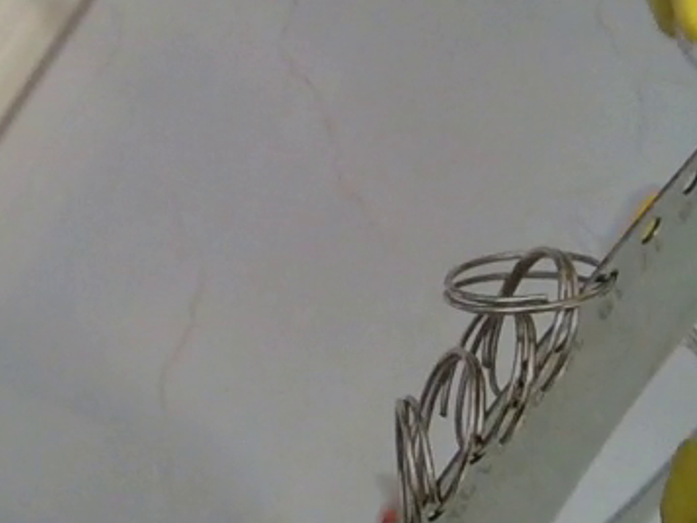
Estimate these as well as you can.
Operator: what is distance of the point at (639,140) to the camera
Use inches.
Robot: 15.4
Operator: how far away is the point at (312,290) from the camera in this shot
Use inches.
Robot: 17.1
Operator: Please give distance of the point at (77,475) from the point at (643,514). Use inches.
Robot: 11.9
Operator: Is the point at (196,134) at less than 40 inches from the camera?
Robot: yes
Operator: I'm checking: the point at (421,55) further than 30 inches from the camera?
Robot: no
Operator: If you measured straight from the point at (196,134) to the point at (312,290) with a ruler, what would you get? Use inches.
Robot: 6.5
